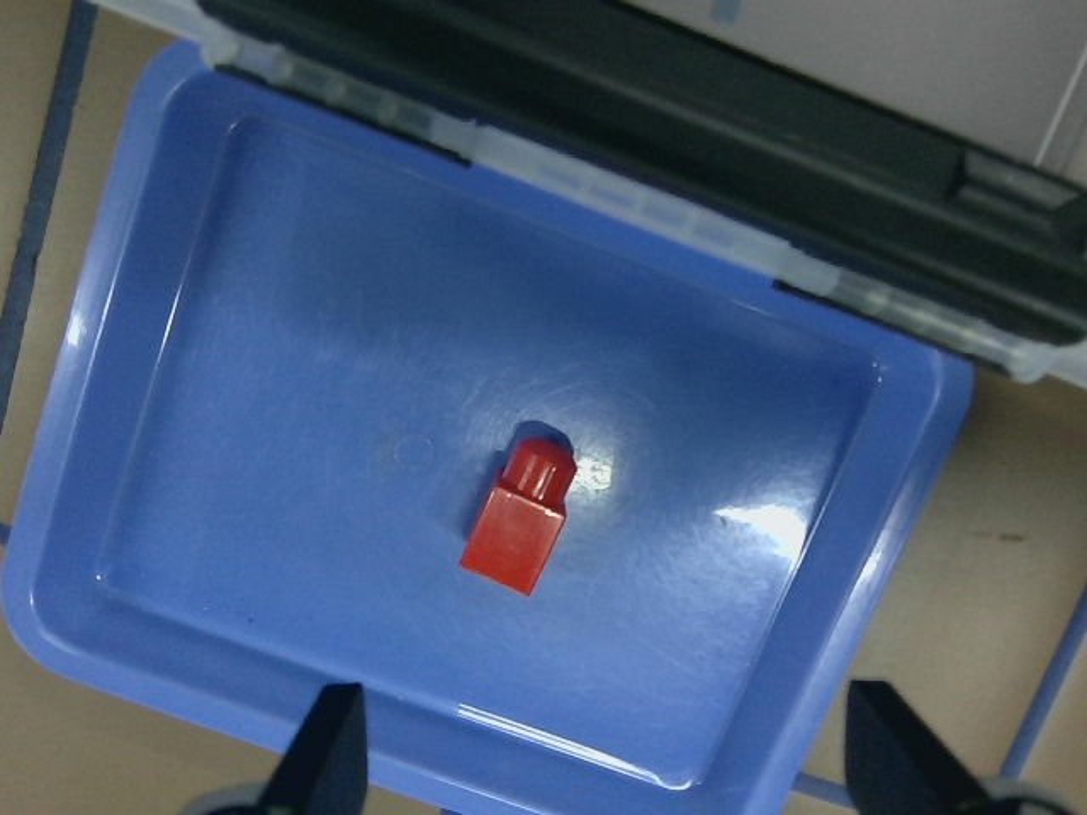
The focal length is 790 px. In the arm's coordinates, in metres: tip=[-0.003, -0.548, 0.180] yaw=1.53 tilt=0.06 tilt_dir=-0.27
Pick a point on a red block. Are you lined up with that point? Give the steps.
Red block: at (512, 542)
Where the gripper would land: (582, 476)
Error right in the image: about -0.028 m
Error up in the image: about -0.019 m
Image right, in the arm's axes = (cos(yaw), sin(yaw)) = (cos(1.53), sin(1.53)) = (0.041, 0.999)
Image up, in the arm's axes = (-sin(yaw), cos(yaw)) = (-0.999, 0.041)
Move = error right * image right + error up * image up = -0.028 * (0.041, 0.999) + (-0.019) * (-0.999, 0.041) = (0.018, -0.029) m
New position = tip + move = (-0.003, -0.548) + (0.018, -0.029) = (0.015, -0.577) m
Length of the move = sqrt(0.018^2 + (-0.029)^2) = 0.034 m
Lined up (within 0.02 m)? 0.034 >= 0.02, so no
